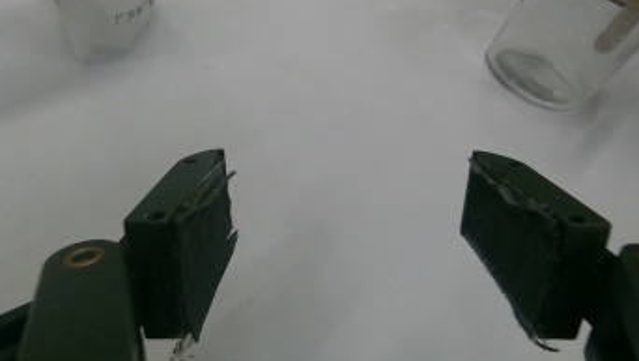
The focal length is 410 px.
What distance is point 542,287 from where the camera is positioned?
0.08 meters

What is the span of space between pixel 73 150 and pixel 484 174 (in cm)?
15.5

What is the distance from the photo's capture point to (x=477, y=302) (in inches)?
6.71

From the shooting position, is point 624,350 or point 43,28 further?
point 43,28

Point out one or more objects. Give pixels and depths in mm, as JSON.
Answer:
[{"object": "pouch", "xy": [101, 6], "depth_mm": 182}, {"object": "jar", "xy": [563, 42], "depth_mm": 249}]

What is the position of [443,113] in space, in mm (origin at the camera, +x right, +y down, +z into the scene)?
(76, -41, 247)

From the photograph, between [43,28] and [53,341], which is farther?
[43,28]

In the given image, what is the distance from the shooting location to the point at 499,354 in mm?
158

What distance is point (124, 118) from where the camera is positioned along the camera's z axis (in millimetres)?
181

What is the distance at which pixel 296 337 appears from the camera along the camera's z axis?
0.465ft

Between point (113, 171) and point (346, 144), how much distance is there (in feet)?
0.35

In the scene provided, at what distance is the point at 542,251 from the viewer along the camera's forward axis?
0.255 ft

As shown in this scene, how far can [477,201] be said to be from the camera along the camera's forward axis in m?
0.10

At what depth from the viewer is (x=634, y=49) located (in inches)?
9.74

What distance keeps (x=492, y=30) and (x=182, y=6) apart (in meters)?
0.24

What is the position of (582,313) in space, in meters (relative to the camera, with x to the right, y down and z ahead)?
(0.050, 0.025, 0.076)

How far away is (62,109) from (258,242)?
4.10 inches

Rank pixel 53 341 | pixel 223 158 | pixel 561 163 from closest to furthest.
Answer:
pixel 53 341 → pixel 223 158 → pixel 561 163
